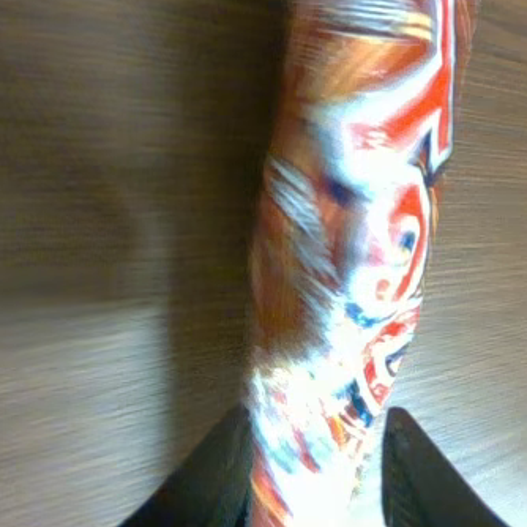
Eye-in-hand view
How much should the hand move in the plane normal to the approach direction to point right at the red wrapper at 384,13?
It's 1.0 centimeters to the right and 7.1 centimeters up in the gripper's frame.
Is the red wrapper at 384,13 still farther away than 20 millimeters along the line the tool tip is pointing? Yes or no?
no
